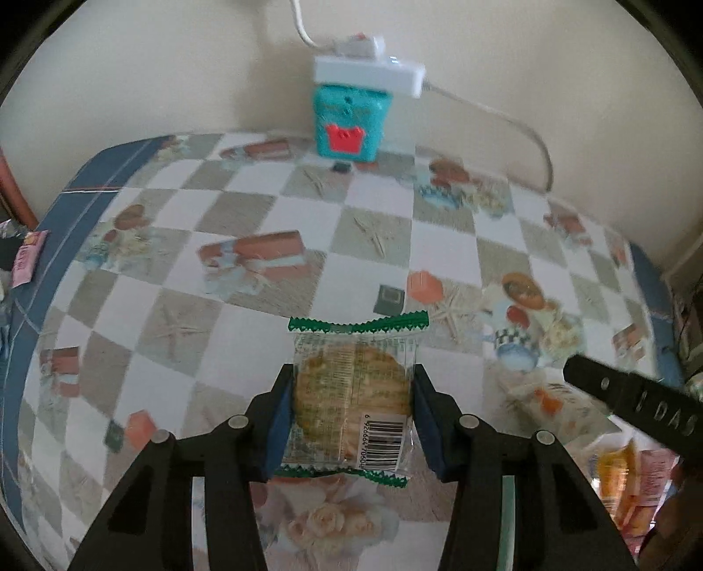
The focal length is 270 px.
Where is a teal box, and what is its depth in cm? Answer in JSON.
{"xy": [350, 116], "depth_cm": 22.7}
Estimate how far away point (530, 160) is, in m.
0.280
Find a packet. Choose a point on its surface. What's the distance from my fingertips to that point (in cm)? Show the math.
Where the fingertips would meet: at (349, 372), depth: about 13.1 cm
Packet: at (352, 423), depth: about 9.7 cm
Ahead = object depth - fingertip depth = 9.7 - 13.1 = -3.4 cm
Right of the fingertips: about 0.1 cm
Down from the fingertips: about 1.2 cm
Distance = sqrt(ahead^2 + right^2 + down^2) = sqrt((-3.4)^2 + 0.1^2 + 1.2^2) = 3.6 cm
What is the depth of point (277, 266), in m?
0.206
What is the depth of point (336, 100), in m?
0.213
